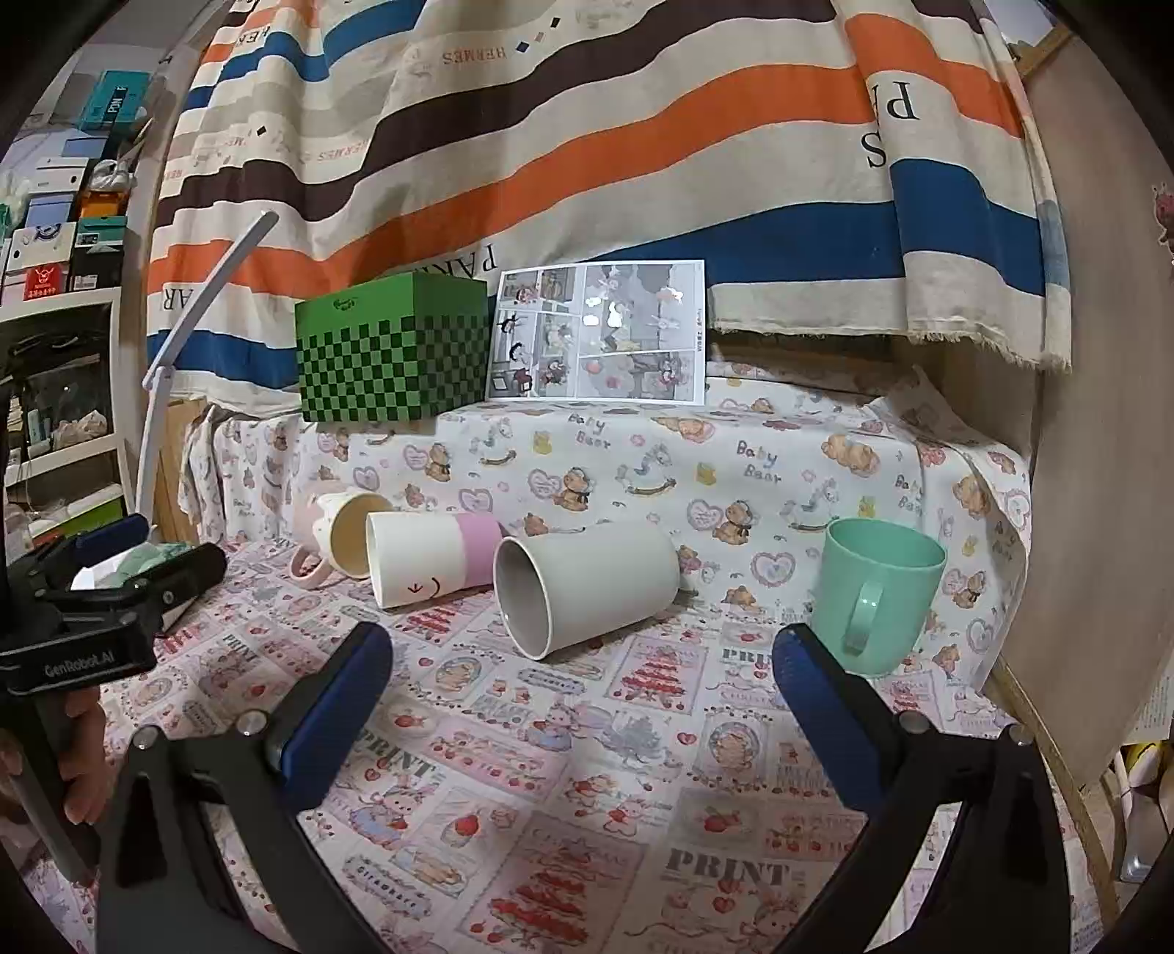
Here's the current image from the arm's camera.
- With x increasing rightward, is the step dx from the image centre to the green mug at (878, 568) positive?
= yes
- With a horizontal ruler's zero at the left edge of the photo, which has the larger reading, the tall white mug at (564, 588) or the green mug at (878, 568)?
= the green mug
